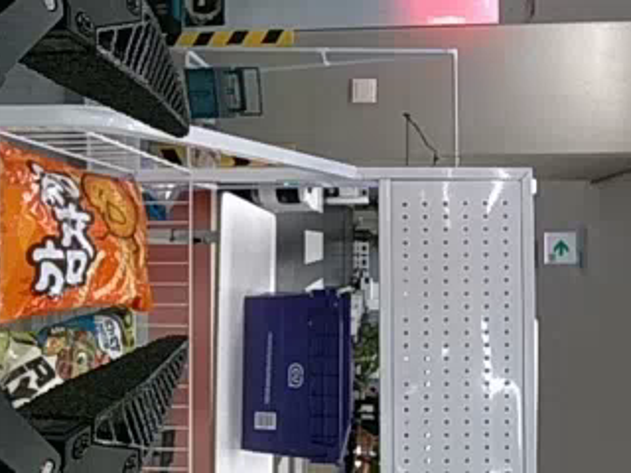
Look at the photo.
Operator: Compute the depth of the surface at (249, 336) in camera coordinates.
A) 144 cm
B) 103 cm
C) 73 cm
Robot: A) 144 cm
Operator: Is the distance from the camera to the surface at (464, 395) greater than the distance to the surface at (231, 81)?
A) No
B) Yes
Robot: A) No
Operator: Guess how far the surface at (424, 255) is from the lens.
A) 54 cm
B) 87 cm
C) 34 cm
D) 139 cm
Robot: A) 54 cm
